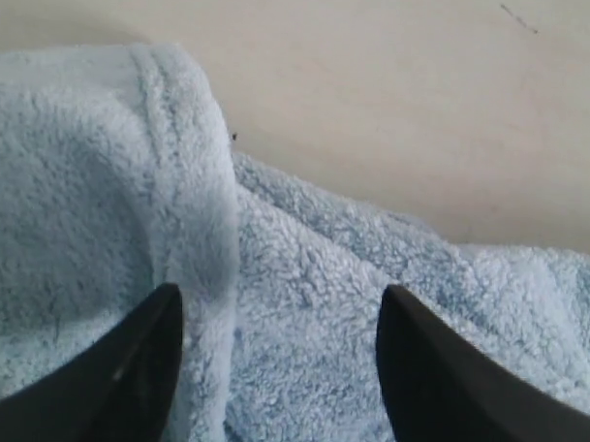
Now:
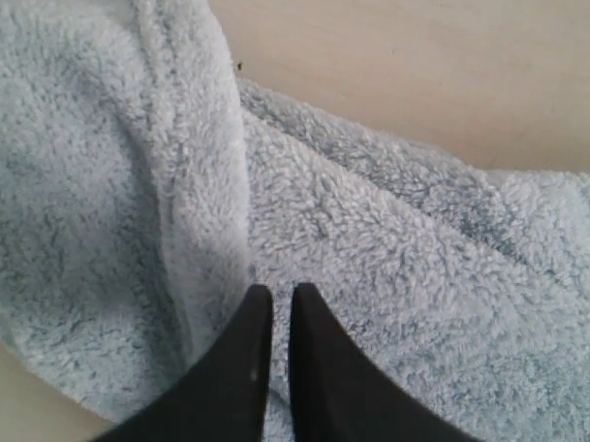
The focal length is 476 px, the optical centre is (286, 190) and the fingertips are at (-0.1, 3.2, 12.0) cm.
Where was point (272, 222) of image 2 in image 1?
[260, 291]
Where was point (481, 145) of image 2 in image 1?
[457, 216]
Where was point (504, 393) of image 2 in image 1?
out of view
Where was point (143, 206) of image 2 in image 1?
[139, 275]
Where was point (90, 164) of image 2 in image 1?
[92, 235]
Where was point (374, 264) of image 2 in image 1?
[355, 333]
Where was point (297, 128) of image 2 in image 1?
[286, 200]
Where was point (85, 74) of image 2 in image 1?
[95, 155]
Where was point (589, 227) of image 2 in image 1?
[556, 300]
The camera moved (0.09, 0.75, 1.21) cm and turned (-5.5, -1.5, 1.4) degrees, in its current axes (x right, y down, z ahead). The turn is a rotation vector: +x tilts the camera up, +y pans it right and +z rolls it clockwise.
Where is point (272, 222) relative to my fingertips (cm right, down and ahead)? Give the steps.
Same point in image 1: (260, 291)
Lens distortion: small
Without the rotation = (260, 291) rotated by (5.5, 1.5, -1.4) degrees = (275, 244)
Shift in y = 244 − 222 = 22 px
Pixels from centre = 244 − 190 = 54 px
Depth = (focal length × move down − pixels from centre × move ahead) ÷ shift = (476 × 0.75 − 54 × 1.21) ÷ 22 = (357 − 65.34) ÷ 22 = 291.66 ÷ 22 = 13.3 cm
Right of the camera = (x − centre x) × depth ÷ focal length = (272 − 286) × 13.3 ÷ 476 = -0.4 cm
Down from the camera = (y − centre y) × depth ÷ focal length = (222 − 190) × 13.3 ÷ 476 = 0.9 cm
From the fingertips = (right, down, depth) − fingertips = (-0.4, 0.9, 13.3) − (-0.1, 3.2, 12.0) = (-0.3, -2.3, 1.3) cm
Between the fingers? no
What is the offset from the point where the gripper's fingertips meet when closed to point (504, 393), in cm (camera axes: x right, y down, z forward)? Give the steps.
Same point in image 1: out of view, so can't triangulate
Depth ≈ 15.5 cm
Right of the camera = (x − centre x) × depth ÷ focal length = (504 − 286) × 15.5 ÷ 476 = 7.1 cm
Down from the camera = (y − centre y) × depth ÷ focal length = (393 − 190) × 15.5 ÷ 476 = 6.6 cm
From the fingertips = (right, down, depth) − fingertips = (7.1, 6.6, 15.5) − (-0.1, 3.2, 12.0) = (7.2, 3.4, 3.5) cm
Between the fingers? no
